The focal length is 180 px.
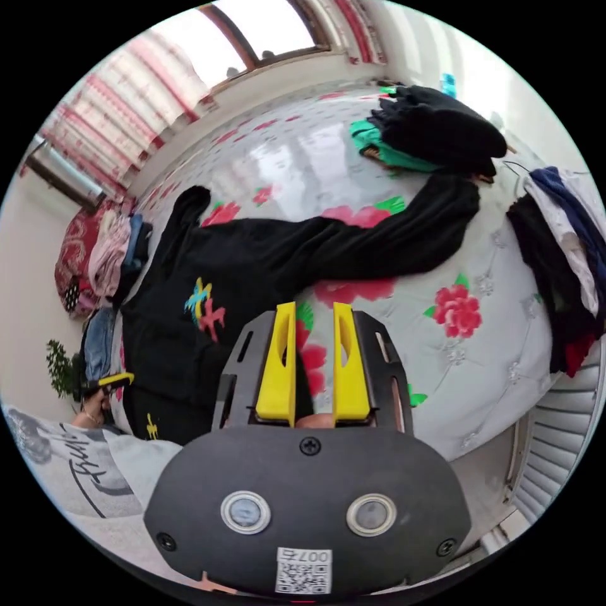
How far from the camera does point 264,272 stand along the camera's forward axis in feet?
0.883

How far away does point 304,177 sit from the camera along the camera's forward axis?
1.178 ft

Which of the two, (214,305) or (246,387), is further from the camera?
(214,305)

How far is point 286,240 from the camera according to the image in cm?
27.6

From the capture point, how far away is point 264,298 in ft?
0.855

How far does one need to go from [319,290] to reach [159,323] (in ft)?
1.312

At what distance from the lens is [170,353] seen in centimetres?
31.6

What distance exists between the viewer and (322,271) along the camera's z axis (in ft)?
0.812

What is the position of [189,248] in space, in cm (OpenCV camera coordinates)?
(-29.9, -16.0, 38.2)

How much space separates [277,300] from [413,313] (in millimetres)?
191

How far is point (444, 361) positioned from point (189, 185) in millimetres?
1103

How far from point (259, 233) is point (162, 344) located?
13.23 inches

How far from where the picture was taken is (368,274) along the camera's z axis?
0.786 feet

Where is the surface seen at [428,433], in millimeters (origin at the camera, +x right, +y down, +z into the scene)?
(159, 158, 159)

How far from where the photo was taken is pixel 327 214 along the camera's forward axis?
0.303 m

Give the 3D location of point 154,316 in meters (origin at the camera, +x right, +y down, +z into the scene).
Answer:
(-0.401, 0.016, 0.370)

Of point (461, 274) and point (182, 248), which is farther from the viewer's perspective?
point (182, 248)

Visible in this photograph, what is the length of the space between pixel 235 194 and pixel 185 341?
42.8cm

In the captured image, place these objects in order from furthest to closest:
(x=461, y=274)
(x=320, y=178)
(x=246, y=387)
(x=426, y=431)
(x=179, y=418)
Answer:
(x=320, y=178) → (x=179, y=418) → (x=461, y=274) → (x=426, y=431) → (x=246, y=387)

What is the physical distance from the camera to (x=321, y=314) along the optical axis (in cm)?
25.5

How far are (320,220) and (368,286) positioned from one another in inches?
5.18

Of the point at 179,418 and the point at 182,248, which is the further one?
the point at 182,248

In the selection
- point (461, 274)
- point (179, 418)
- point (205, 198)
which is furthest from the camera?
point (205, 198)
